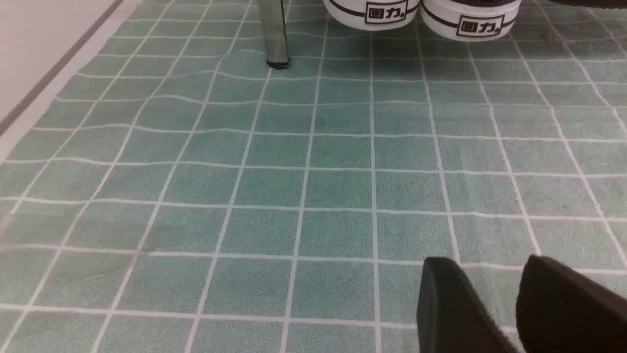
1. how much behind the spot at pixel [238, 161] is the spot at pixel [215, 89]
The spot at pixel [215, 89] sits deeper in the scene than the spot at pixel [238, 161], by 69 mm.
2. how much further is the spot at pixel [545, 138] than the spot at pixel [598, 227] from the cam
The depth of the spot at pixel [545, 138] exceeds that of the spot at pixel [598, 227] by 62 mm.
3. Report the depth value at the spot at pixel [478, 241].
From the lens, the spot at pixel [478, 241] is about 270 mm away.
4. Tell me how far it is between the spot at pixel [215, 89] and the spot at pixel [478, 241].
The spot at pixel [215, 89] and the spot at pixel [478, 241] sit about 258 mm from each other.
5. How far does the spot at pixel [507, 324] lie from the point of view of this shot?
The spot at pixel [507, 324] is at a depth of 231 mm.
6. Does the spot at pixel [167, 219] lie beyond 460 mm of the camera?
No
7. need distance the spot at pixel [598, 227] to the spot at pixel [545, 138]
The straight-line distance between the spot at pixel [598, 227] and the spot at pixel [545, 138] is 86 mm.
